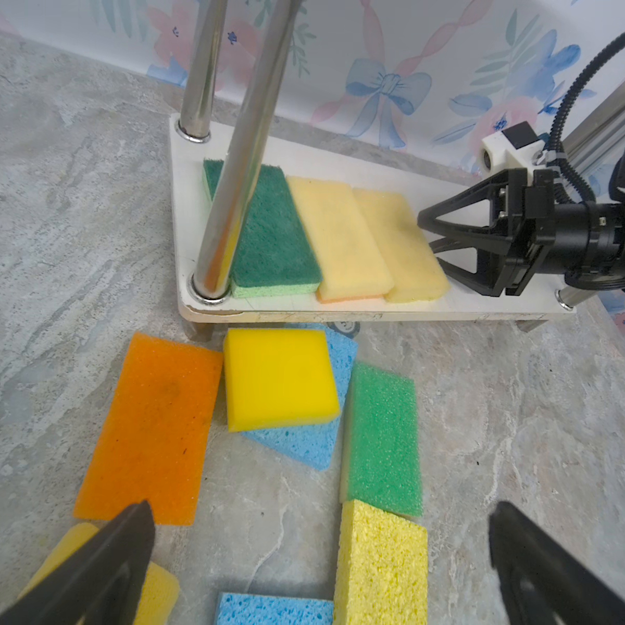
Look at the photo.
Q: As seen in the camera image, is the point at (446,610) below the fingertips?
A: yes
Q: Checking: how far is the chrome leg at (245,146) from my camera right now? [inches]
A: 6.1 inches
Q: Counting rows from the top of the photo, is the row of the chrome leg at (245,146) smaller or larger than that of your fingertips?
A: smaller
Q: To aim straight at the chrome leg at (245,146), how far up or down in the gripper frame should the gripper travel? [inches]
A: up by 3.3 inches
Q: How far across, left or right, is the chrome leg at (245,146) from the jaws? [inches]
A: left by 1.2 inches
